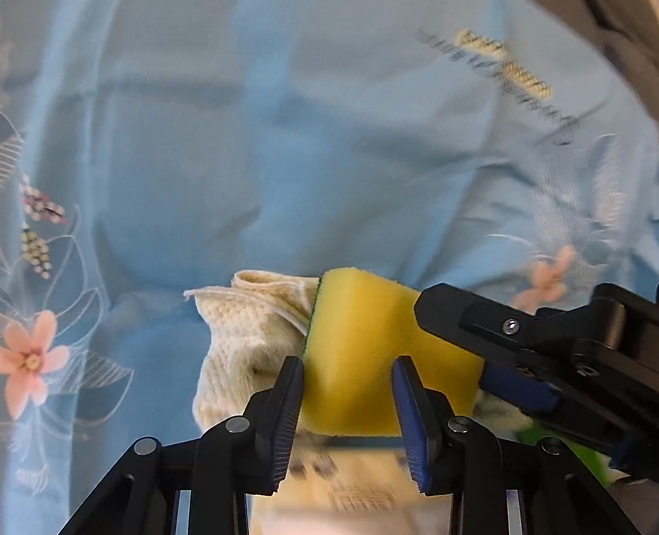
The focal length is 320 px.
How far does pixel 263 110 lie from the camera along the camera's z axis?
0.550 feet

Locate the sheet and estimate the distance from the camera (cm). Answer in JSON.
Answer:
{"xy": [249, 111], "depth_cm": 16.8}

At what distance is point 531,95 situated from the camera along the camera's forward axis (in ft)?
0.607

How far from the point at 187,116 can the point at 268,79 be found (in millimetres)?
53

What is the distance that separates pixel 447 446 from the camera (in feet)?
0.216

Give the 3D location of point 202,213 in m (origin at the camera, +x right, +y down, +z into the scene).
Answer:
(-0.085, -0.037, 0.198)

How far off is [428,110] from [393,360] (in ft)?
0.492

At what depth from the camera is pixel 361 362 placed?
0.106 m

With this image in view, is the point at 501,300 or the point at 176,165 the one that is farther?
the point at 501,300

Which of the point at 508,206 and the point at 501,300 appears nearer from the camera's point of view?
the point at 508,206

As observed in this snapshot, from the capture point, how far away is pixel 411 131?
17.7 centimetres

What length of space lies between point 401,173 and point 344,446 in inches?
6.68

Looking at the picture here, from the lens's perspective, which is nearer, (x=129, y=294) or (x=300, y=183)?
(x=300, y=183)

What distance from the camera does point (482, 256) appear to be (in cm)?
23.3

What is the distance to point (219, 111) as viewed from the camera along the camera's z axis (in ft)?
0.541

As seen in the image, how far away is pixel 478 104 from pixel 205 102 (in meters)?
0.172

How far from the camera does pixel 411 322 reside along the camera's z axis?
0.395 ft

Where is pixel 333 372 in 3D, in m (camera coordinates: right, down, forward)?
(0.001, 0.035, 0.103)
